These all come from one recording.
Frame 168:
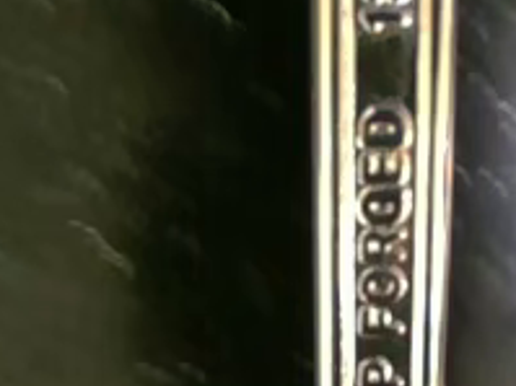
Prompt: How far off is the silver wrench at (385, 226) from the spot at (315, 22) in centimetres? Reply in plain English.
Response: Around 2.0 cm.

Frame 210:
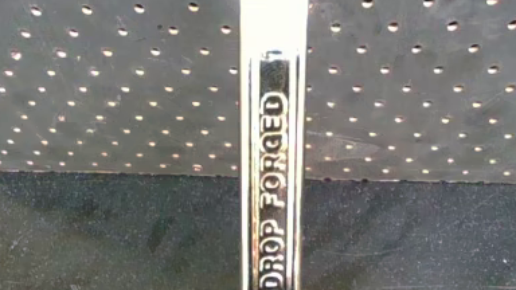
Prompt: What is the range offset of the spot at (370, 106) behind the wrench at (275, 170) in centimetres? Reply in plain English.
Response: Just about 16.8 cm.

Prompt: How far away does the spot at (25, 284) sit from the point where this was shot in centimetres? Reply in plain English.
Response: I'd estimate 29.2 cm.

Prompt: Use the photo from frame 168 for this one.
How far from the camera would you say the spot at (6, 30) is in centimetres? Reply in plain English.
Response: Roughly 8.1 cm.

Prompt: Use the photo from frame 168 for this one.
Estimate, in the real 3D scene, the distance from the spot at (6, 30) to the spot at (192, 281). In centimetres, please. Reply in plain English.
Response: Estimated: 2.9 cm.

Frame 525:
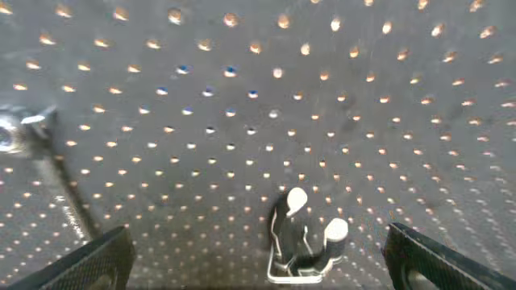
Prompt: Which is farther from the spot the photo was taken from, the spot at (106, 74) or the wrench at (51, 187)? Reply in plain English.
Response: The wrench at (51, 187) is farther.

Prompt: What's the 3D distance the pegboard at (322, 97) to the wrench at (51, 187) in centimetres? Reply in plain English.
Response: roughly 20.3 cm

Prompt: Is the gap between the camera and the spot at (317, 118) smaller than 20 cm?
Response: yep

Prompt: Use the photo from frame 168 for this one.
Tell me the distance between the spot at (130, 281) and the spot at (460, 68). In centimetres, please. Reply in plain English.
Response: I get 3.8 cm.

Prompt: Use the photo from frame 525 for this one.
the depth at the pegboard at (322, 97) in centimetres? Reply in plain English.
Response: I'd say 14.8 cm.

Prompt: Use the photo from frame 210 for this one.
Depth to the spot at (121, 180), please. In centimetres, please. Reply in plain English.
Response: I'd estimate 32.7 cm.

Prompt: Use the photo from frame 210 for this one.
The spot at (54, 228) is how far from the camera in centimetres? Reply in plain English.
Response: Looks like 31.2 cm.

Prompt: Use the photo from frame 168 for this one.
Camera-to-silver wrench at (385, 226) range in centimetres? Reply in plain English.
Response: Estimated at 7.9 cm.

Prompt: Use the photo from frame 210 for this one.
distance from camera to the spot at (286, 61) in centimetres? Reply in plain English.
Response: It's roughly 7.4 cm from the lens.

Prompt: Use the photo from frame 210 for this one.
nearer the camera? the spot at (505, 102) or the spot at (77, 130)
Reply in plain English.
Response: It looks like the spot at (505, 102) is nearer.

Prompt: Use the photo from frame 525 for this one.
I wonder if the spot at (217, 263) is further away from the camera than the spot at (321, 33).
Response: yep

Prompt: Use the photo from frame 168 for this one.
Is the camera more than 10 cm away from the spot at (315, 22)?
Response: nope

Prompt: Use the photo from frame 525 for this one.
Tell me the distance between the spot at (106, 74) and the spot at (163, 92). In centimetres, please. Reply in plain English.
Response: Close to 3.0 cm.

